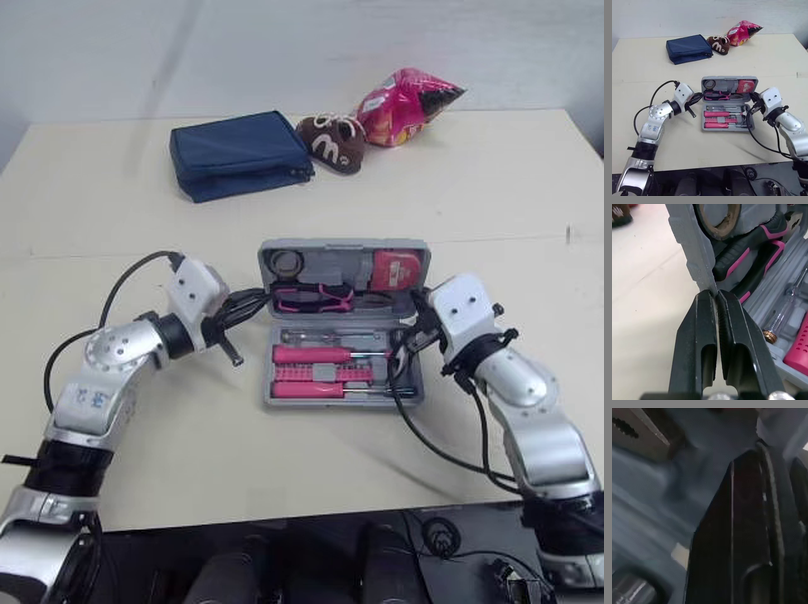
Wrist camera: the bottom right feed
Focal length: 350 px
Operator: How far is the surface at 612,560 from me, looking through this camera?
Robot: 12.2cm
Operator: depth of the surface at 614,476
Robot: 13.1cm
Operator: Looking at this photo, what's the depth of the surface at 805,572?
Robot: 6.2cm
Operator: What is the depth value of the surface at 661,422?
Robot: 11.0cm
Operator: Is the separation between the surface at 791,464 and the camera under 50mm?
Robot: No
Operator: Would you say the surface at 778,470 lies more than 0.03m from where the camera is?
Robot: Yes
